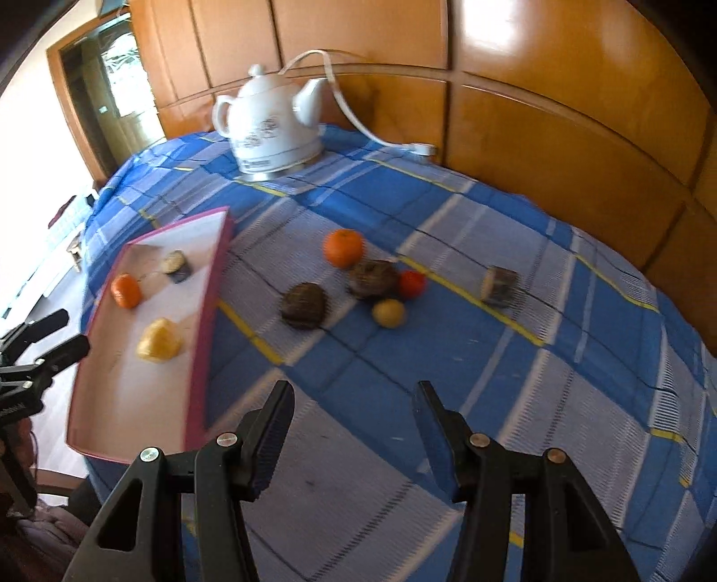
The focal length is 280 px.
From where the picture was taken, the point at (286,142) is about 13.8 inches away.
The table @ (560,358) sits 7.7 inches from the camera.
As the crow flies, the loose round orange @ (342,247) to the table @ (560,358) is 9.0 inches.
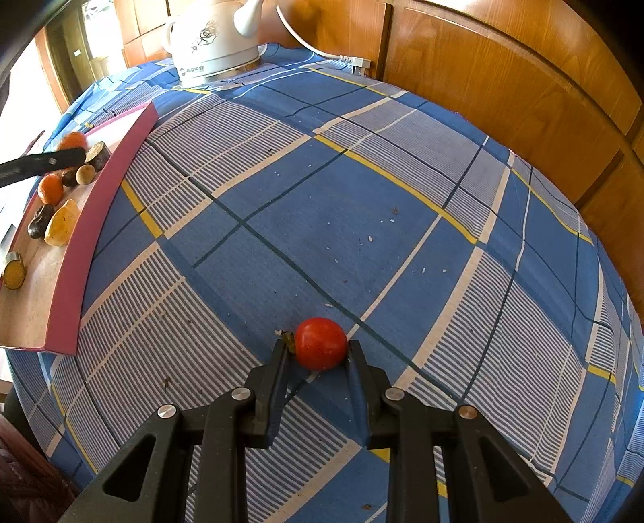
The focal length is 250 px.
From where the picture was taken, the point at (253,391) is about 3.2 inches away.
The small red fruit @ (320,343) sits 4.3 inches from the camera.
As the crow flies, the point at (174,185) to the blue checked cloth @ (362,193) is 6.0 inches.
